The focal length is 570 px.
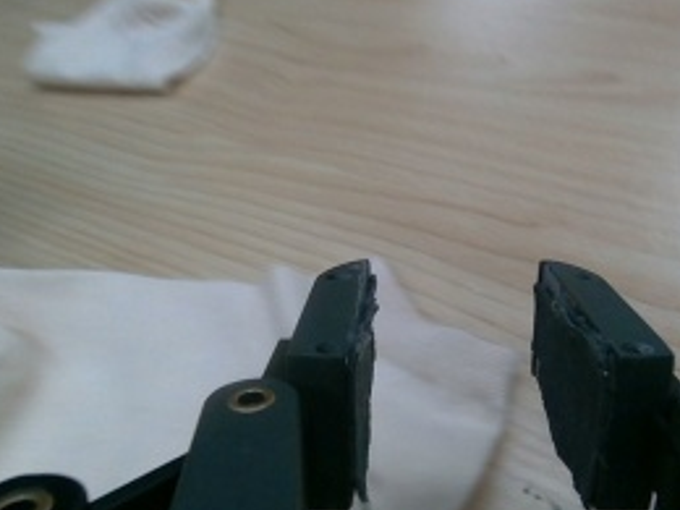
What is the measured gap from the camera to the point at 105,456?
0.537 ft

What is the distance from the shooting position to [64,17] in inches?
15.28

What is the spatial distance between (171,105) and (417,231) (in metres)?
0.154

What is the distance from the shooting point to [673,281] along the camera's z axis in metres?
0.161

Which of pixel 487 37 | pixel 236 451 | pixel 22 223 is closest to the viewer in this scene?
pixel 236 451

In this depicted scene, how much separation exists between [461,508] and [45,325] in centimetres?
15.4

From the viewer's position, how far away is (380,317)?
0.580 feet

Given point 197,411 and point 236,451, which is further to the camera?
point 197,411

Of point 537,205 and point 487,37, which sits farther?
point 487,37

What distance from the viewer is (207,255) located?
0.213 m

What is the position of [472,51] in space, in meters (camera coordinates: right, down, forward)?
(0.063, -0.096, 0.267)

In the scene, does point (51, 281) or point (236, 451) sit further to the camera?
point (51, 281)

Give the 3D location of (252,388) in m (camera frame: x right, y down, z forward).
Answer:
(-0.011, 0.017, 0.073)

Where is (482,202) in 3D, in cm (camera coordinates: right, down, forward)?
(5.2, -1.9, 20.0)

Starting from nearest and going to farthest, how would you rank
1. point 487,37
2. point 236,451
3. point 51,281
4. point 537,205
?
point 236,451
point 537,205
point 51,281
point 487,37

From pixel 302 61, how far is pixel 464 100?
0.302ft

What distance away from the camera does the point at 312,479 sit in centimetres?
7.6

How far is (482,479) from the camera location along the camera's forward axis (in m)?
0.137

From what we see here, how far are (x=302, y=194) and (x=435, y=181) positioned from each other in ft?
0.170

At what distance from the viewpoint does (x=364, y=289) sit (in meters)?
0.094

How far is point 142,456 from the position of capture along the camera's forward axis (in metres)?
0.161

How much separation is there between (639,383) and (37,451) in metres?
0.164
